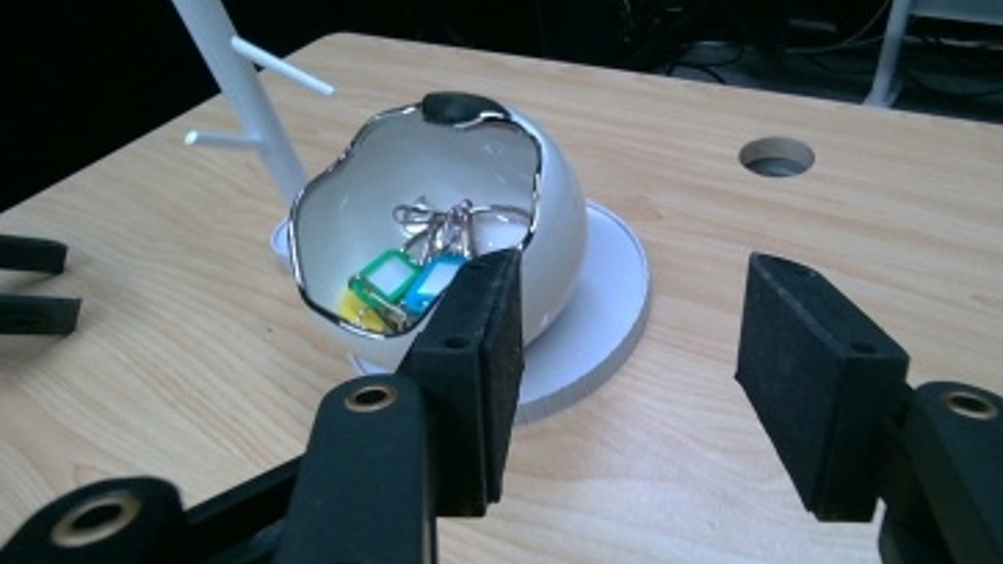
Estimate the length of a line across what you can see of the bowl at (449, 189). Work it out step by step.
Real span ≈ 13.6 cm
Edges: (292, 255), (582, 197)
Span in pixels = √((582 - 292)² + (255 - 197)²) = 296 px
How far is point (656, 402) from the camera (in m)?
0.282
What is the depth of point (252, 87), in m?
0.320
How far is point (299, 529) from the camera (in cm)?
5.1
